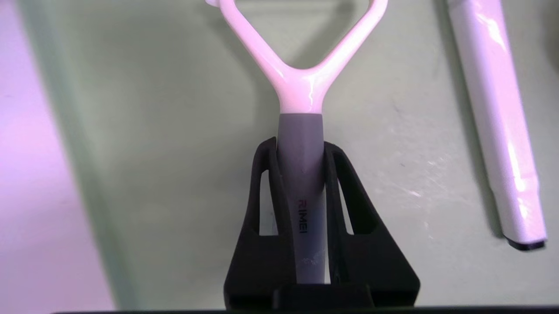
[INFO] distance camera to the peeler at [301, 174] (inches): 4
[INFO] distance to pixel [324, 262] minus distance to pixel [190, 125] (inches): -1
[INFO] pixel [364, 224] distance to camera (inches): 3
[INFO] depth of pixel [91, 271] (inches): 6
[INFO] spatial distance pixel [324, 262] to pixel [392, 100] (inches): 3
